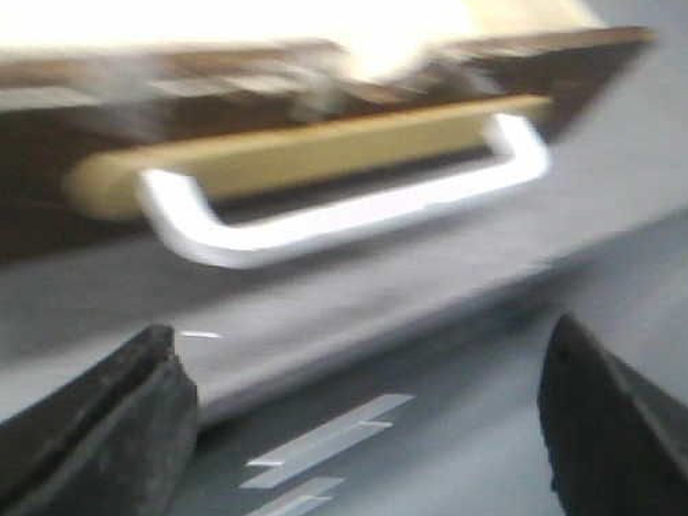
<question>Tell me how far into the scene the spot at pixel (x=340, y=57) sits, measured from the camera. Answer in cm. Digits only.</question>
<answer>20.8</answer>
<question>Tell me how far into the scene the spot at pixel (x=318, y=103) sits, measured from the camera. Answer in cm. Digits only.</question>
<answer>21.4</answer>
<question>Tell me how far into the scene the spot at pixel (x=190, y=19) sits, measured from the camera. Answer in cm. Digits only.</question>
<answer>29.1</answer>
<question>Tell me how far into the scene the spot at pixel (x=180, y=30) sits, measured from the camera. Answer in cm. Digits only.</question>
<answer>28.6</answer>
<question>Tell me how far into the scene the spot at pixel (x=47, y=381) sits, measured from the camera. Answer in cm. Digits only.</question>
<answer>30.9</answer>
<question>Tell me how far into the scene the spot at pixel (x=463, y=511) sits, measured from the camera. Answer in cm. Digits only.</question>
<answer>102.3</answer>
